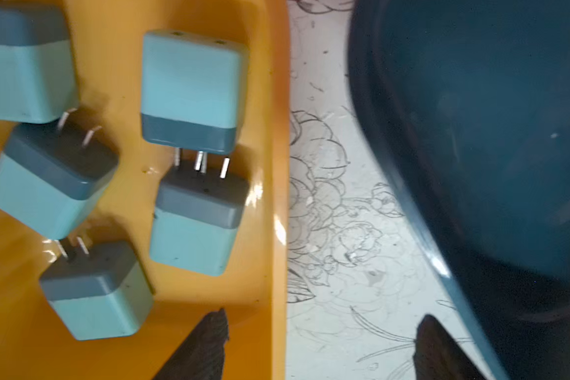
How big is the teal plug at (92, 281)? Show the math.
Physical size ~ 5.3 cm
Endpoints: (77, 248), (118, 336)
Size in pixels = sqrt((118 - 77)**2 + (336 - 248)**2) = 97 px
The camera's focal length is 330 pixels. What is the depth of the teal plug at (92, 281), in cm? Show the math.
Depth = focal length * physical size / size in pixels = 330 * 5.3 / 97 = 18.0 cm
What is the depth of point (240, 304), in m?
0.214
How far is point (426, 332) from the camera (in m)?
0.085
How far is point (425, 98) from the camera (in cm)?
16.3
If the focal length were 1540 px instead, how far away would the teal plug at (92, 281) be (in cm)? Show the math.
Depth = focal length * physical size / size in pixels = 1540 * 5.3 / 97 = 84.1 cm
